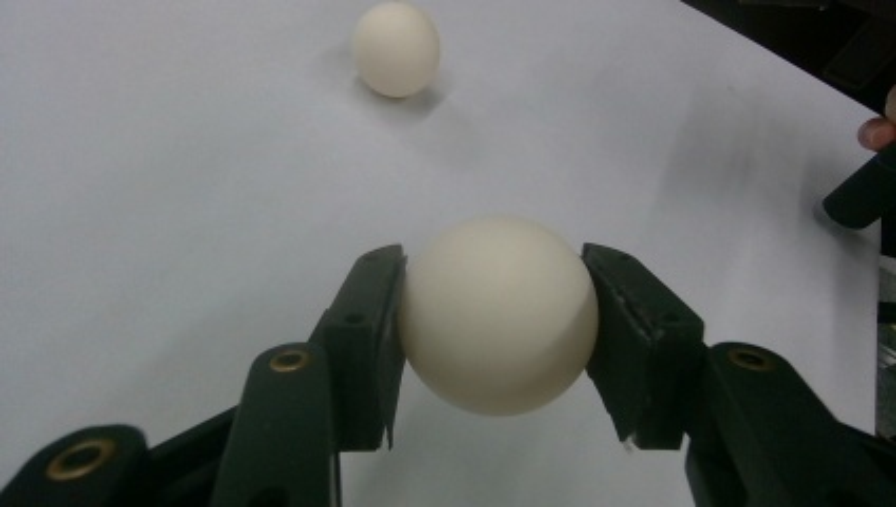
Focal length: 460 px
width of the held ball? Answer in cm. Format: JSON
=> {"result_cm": 3.3}
